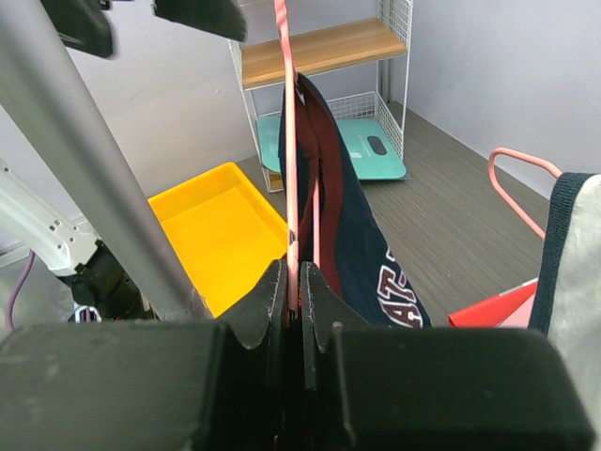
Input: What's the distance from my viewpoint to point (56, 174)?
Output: 11.0 centimetres
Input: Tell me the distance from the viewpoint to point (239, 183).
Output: 77.9 centimetres
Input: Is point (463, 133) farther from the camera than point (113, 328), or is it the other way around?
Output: point (463, 133)
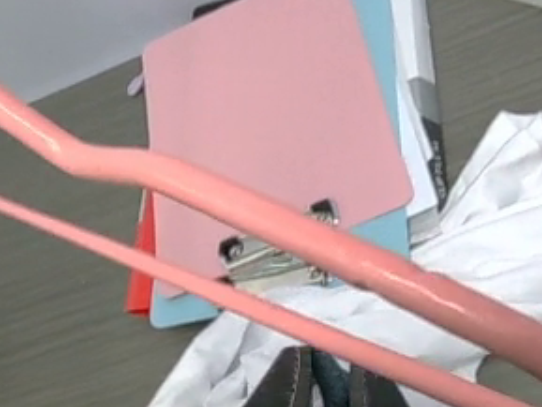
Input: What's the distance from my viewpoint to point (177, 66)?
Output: 74.8 centimetres
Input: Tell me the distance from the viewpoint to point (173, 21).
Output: 81.4 centimetres
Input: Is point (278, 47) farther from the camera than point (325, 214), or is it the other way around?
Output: point (278, 47)
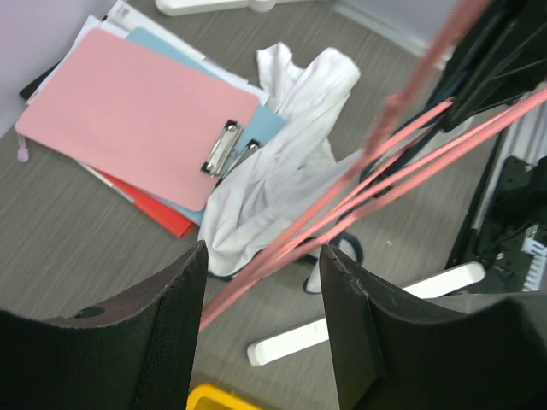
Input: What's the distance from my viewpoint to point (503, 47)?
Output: 18.9 centimetres
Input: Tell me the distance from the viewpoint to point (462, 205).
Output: 56.4 centimetres
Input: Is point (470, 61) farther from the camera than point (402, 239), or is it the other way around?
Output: point (402, 239)
